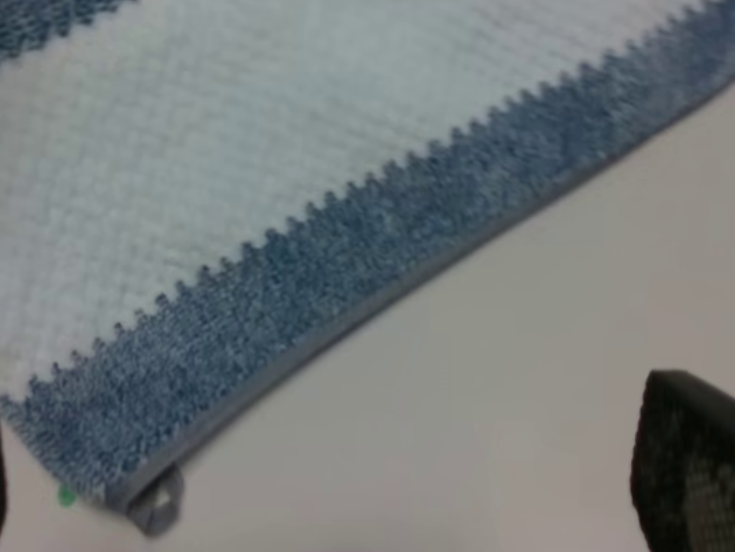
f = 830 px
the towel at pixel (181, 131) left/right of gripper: left
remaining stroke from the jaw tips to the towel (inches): 7
